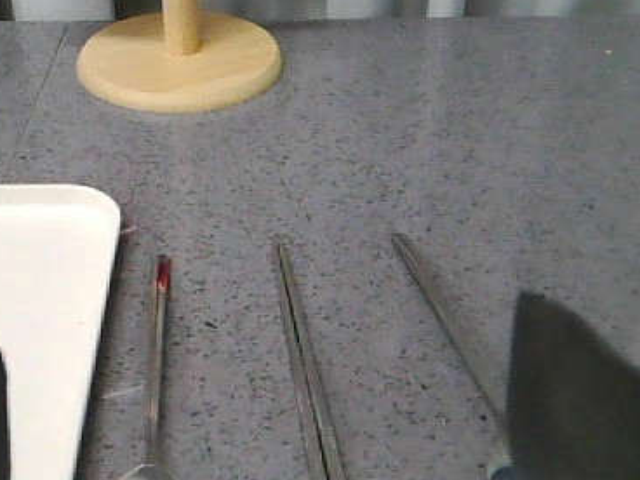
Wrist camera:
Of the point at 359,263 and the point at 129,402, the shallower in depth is the point at 129,402.
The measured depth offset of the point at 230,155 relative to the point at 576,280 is 0.077 meters.
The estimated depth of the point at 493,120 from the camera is 0.569 meters.
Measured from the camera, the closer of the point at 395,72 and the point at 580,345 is the point at 580,345.
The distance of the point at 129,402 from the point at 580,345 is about 0.286 meters.
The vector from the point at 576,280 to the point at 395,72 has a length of 0.236 meters.
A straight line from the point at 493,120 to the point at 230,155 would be 0.177 meters long.
